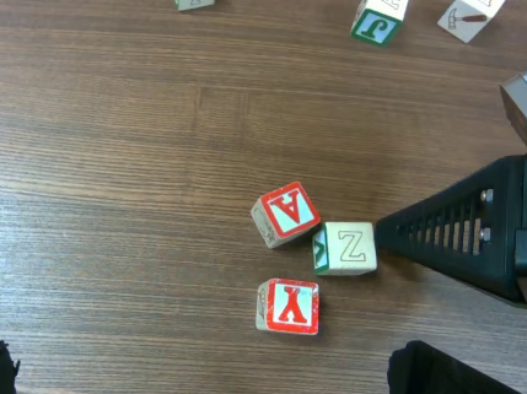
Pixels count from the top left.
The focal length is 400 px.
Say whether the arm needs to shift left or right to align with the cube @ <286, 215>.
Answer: right
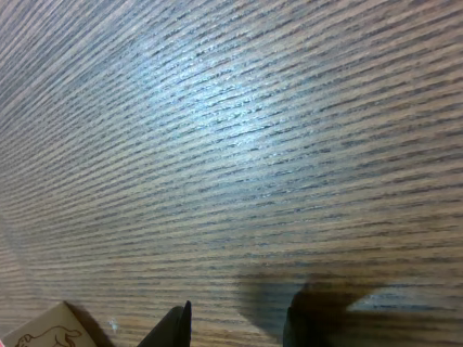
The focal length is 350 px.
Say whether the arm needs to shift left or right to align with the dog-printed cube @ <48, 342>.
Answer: left
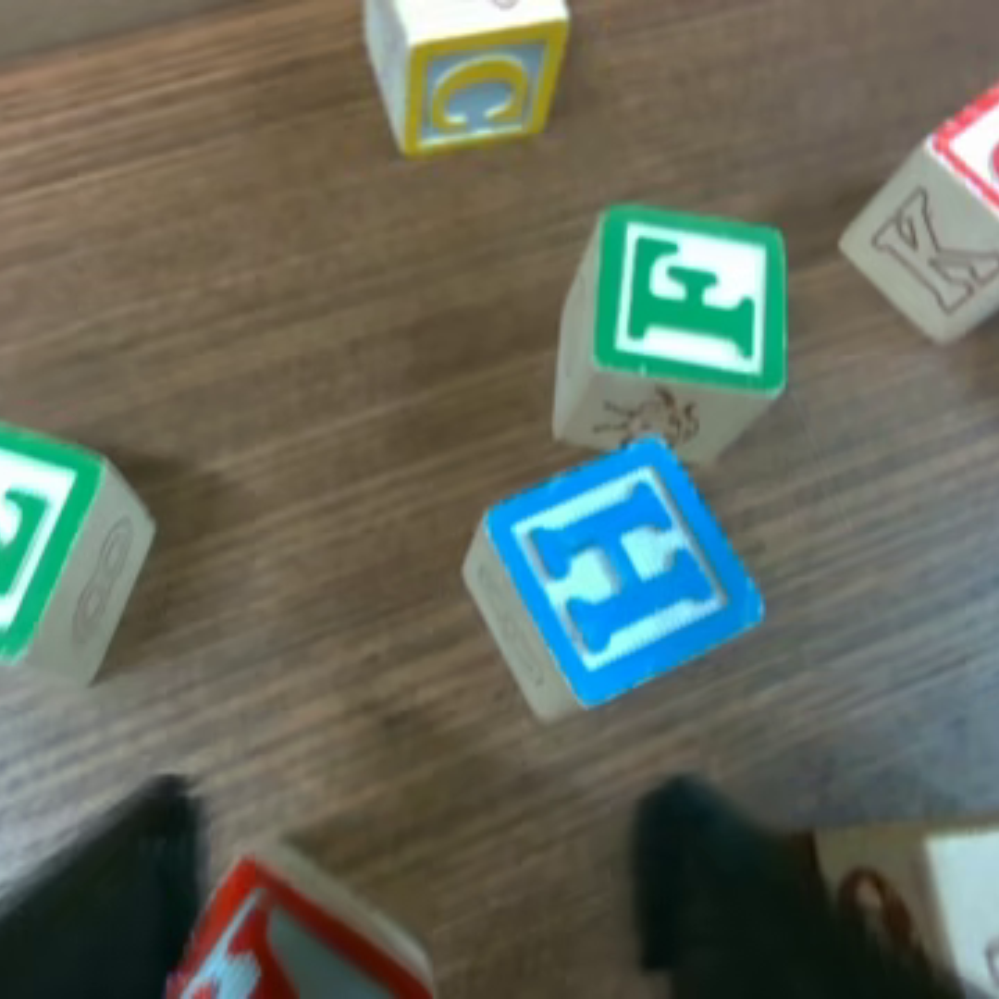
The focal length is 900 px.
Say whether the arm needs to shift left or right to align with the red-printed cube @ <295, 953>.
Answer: left
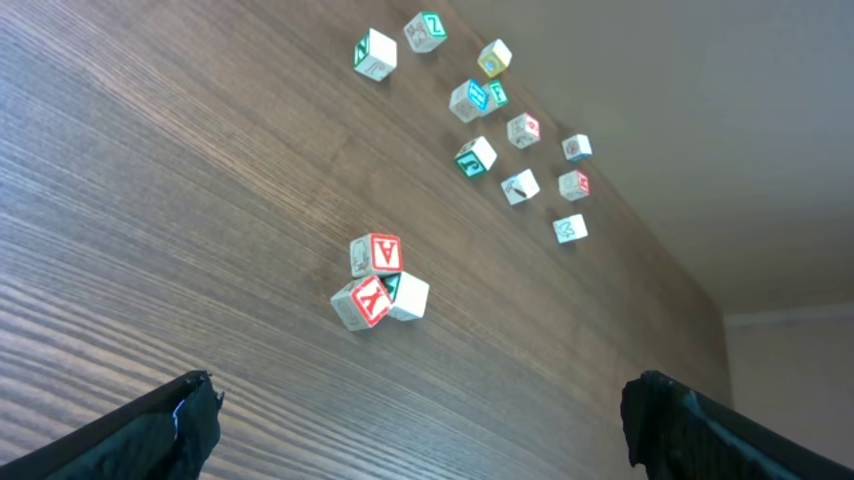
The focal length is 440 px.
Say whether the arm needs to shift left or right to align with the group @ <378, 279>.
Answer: left
